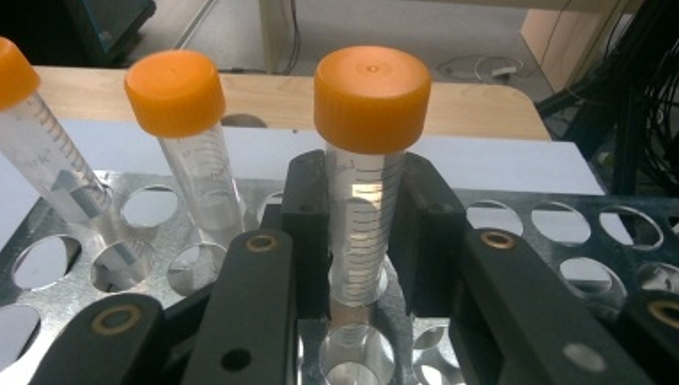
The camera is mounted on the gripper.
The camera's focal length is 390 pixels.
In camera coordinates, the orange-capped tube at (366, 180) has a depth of 7.3 cm.
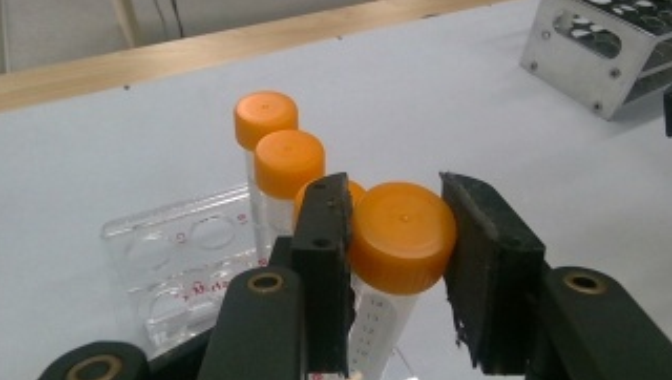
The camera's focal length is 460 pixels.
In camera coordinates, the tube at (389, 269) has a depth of 8.9 cm.
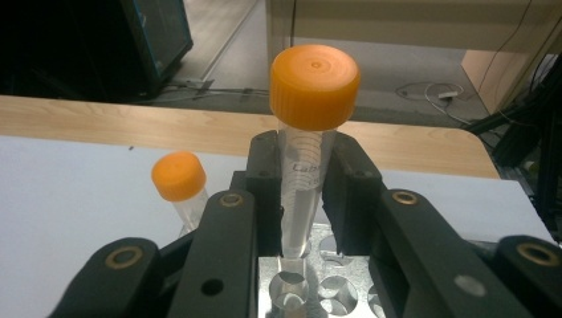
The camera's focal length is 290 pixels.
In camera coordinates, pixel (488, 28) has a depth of 113.9 cm.
